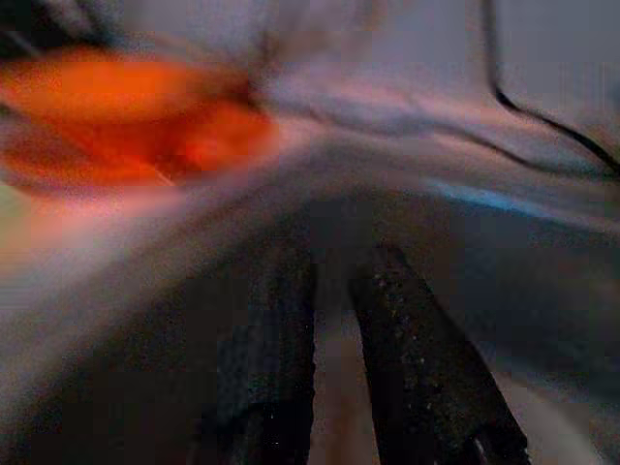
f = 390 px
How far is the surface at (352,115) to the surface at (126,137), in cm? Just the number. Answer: 23.2
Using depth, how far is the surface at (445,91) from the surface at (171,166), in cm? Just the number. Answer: 25.7
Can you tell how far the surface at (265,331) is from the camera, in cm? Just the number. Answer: 6.5
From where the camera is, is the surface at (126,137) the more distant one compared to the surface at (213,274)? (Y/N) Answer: Y.
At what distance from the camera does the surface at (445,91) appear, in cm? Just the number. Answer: 36.2
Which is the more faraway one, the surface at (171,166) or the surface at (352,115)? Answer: surface at (352,115)
